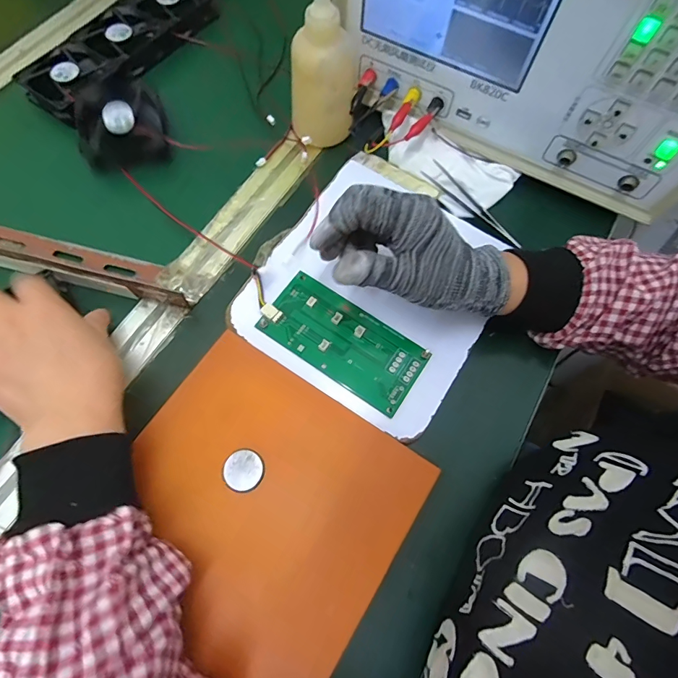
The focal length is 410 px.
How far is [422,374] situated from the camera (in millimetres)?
336

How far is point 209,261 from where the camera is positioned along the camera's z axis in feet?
1.263

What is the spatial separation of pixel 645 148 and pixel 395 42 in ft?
0.778

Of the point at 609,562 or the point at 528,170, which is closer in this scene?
the point at 609,562

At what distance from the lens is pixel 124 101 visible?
416mm

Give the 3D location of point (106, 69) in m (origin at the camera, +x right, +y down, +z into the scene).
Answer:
(-0.249, -0.289, 0.442)

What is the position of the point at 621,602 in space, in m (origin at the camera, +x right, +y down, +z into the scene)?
(0.138, 0.129, 0.201)

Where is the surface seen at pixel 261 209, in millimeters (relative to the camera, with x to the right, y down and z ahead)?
(-78, -130, 412)

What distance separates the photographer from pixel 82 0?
51.3 centimetres

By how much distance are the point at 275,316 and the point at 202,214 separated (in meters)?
0.180

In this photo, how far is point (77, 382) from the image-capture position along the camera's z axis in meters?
0.257

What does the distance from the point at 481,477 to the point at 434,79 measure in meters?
0.363

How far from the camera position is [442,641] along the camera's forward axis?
250 millimetres

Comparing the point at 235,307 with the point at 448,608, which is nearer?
the point at 448,608

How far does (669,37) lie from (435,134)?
7.15 inches

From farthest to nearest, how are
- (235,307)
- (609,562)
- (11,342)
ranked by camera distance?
(235,307), (11,342), (609,562)

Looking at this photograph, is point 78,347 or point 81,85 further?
point 81,85

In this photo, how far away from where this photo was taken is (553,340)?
1.103 feet

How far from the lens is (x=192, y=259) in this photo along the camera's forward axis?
1.272 feet

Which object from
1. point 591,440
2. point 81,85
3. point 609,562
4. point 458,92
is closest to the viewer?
point 609,562

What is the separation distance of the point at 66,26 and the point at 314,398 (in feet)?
1.754

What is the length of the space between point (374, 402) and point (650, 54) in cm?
32.0

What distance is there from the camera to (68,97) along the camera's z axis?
0.429 meters
